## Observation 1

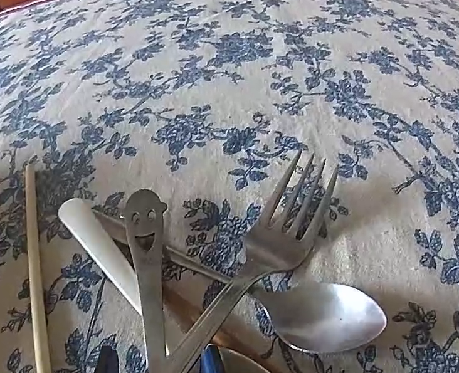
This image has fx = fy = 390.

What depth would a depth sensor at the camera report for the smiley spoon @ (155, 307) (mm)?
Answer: 131 millimetres
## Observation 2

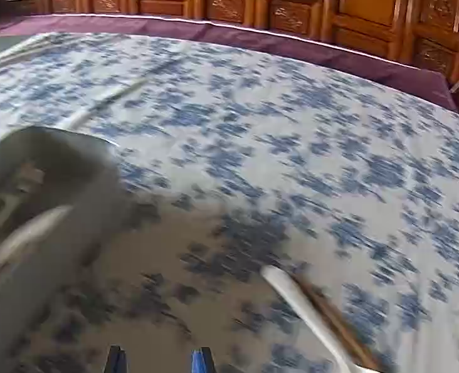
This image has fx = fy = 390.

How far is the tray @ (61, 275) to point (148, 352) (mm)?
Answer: 85 millimetres
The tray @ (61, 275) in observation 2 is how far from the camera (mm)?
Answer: 247 millimetres
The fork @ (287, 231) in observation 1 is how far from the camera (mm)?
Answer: 164 millimetres
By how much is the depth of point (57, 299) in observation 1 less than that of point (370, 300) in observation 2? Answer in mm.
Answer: 124 millimetres
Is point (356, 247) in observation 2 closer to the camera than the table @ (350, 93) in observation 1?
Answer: no
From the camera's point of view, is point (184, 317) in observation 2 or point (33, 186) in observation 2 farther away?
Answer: point (33, 186) in observation 2
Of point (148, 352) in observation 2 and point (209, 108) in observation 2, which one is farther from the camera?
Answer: point (209, 108) in observation 2
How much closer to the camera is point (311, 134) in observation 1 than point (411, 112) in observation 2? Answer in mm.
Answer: 341 millimetres
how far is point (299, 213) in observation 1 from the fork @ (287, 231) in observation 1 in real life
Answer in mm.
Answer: 13 millimetres
